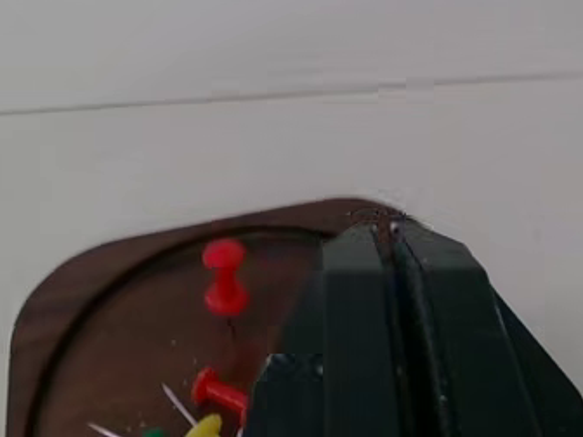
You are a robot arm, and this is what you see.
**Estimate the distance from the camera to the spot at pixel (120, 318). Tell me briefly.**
About 16.5 centimetres.

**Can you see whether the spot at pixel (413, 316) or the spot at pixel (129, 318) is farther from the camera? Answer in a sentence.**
The spot at pixel (129, 318) is more distant.

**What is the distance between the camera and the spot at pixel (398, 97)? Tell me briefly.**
Somewhere near 23.2 centimetres.

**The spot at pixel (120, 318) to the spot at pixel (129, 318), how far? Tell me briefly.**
Looks like 0.2 centimetres.

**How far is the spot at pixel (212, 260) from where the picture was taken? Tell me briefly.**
About 14.9 centimetres.

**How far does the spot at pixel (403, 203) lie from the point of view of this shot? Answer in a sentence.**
I'd estimate 19.6 centimetres.

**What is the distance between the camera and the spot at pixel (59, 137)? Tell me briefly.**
Estimated at 22.0 centimetres.

